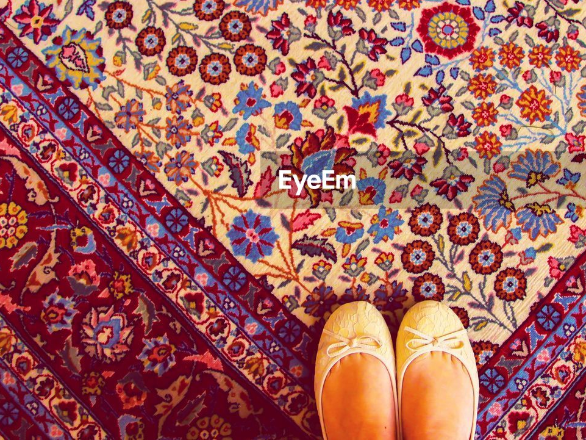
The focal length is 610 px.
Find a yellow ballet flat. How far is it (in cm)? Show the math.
Location: (433, 339)
Edges: (413, 307), (474, 437)
Size in pixels = sqrt((474 - 413)^2 + (437 - 307)^2) = 144 px
True size ≈ 14.6 cm
Depth = focal length * true size / size in pixels = 610 * 14.6 / 144 = 61.8 cm
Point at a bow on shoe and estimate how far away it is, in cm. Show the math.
Location: (436, 340)
Edges: (407, 342), (466, 339)
Size in pixels = sqrt((466 - 407)^2 + (342 - 339)^2) = 59 px
True size ≈ 5.9 cm
Depth = focal length * true size / size in pixels = 610 * 5.9 / 59 = 61.0 cm
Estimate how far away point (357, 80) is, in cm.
66.4
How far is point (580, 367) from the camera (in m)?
0.629
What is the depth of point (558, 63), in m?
0.670
